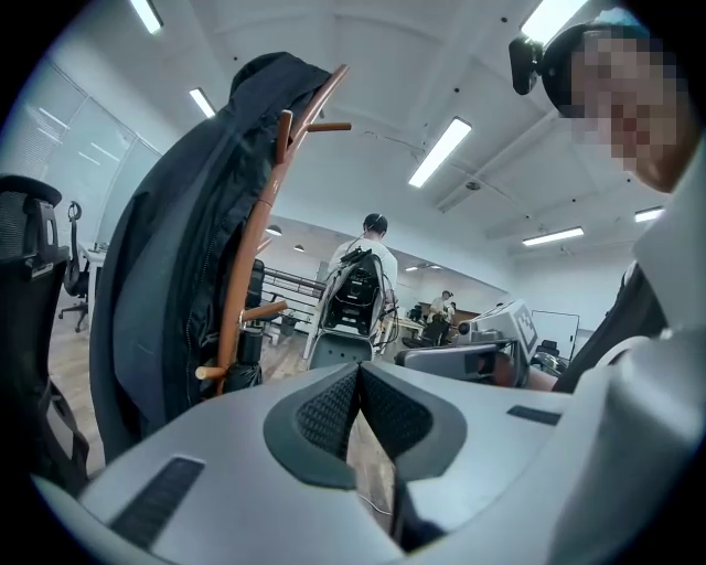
Point x=327, y=412 is at a depth of 0.2 ft.
Point x=332, y=158 appears at a camera distance of 9.5 ft.
Of point x=455, y=171 and point x=463, y=359, the one nearer the lens is point x=463, y=359.
Seen from the camera, point x=394, y=184 lies at a depth of 10.4 ft.
Looking through the camera, point x=298, y=196 is about 10.1 ft away.
The camera depth at point x=424, y=343 is 9.4 ft.
The real-world distance between point x=332, y=158 and point x=327, y=412 is approximately 12.5 ft.
